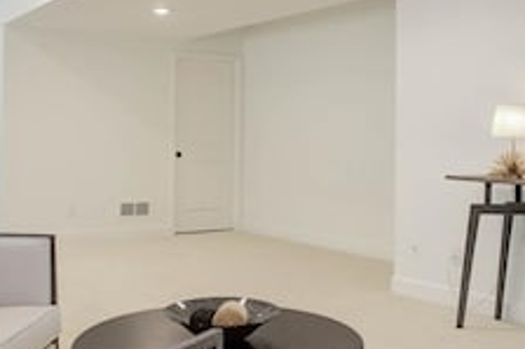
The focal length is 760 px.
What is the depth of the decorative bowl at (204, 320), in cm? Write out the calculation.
Edge pixels: (166, 307), (280, 311)
Real size ≈ 36.2 cm
Size in pixels = √((280 - 166)² + (311 - 307)²) = 114 px
Distance from the camera = focal length × real size / size in pixels = 760 × 36.2 / 114 = 241.3 cm
